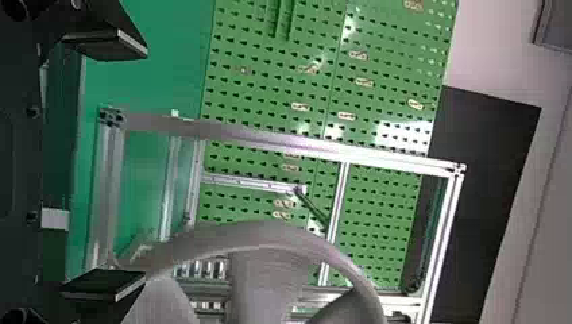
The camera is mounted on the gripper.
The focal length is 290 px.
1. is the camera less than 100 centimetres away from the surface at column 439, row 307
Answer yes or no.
no
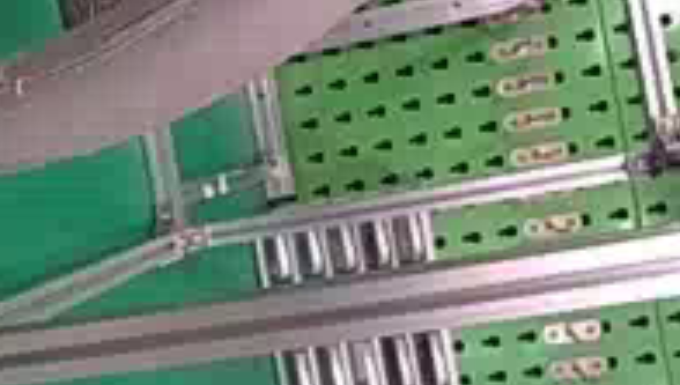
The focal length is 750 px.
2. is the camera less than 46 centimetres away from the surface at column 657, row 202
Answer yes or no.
no
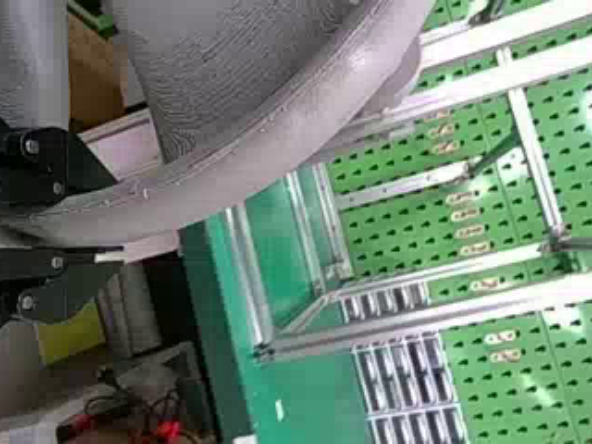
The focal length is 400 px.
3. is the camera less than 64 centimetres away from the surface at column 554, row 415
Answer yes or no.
no
